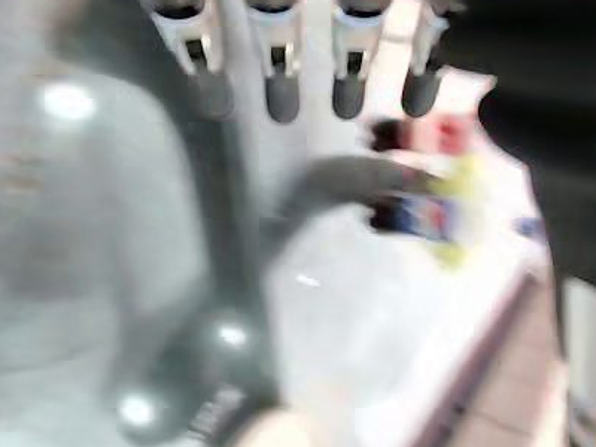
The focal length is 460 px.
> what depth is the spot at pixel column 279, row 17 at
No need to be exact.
Around 6 inches
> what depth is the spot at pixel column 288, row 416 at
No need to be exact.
Around 21 inches
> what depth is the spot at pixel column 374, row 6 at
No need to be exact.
Around 6 inches
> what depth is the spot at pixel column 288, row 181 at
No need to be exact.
Around 25 inches
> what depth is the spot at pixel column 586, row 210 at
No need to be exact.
Around 4 inches
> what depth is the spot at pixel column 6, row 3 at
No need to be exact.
Around 25 inches
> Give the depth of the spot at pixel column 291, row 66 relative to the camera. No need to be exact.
Around 7 inches
